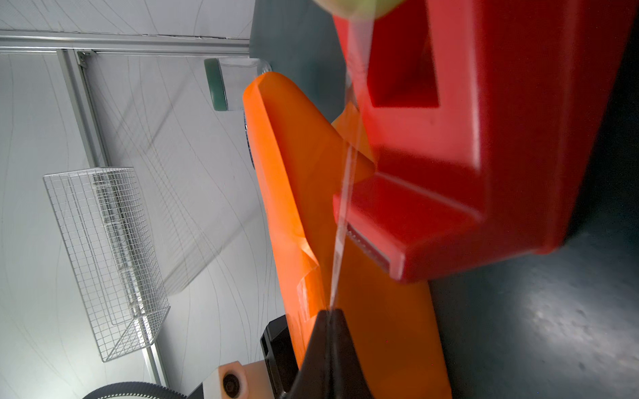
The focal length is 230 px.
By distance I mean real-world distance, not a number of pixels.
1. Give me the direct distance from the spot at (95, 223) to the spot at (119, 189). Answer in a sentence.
The vector from the spot at (95, 223) to the spot at (119, 189) has a length of 9.0 centimeters.
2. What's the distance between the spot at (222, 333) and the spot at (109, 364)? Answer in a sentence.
The direct distance between the spot at (222, 333) and the spot at (109, 364) works out to 27.7 centimeters.
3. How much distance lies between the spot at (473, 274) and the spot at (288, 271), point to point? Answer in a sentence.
A straight line from the spot at (473, 274) to the spot at (288, 271) would be 11.2 centimeters long.
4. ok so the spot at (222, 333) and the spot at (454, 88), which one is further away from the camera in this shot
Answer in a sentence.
Measured from the camera, the farther of the spot at (222, 333) and the spot at (454, 88) is the spot at (222, 333).
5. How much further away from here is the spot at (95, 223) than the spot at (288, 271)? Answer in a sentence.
The additional distance from the camera to the spot at (95, 223), beyond the spot at (288, 271), is 41.1 centimeters.
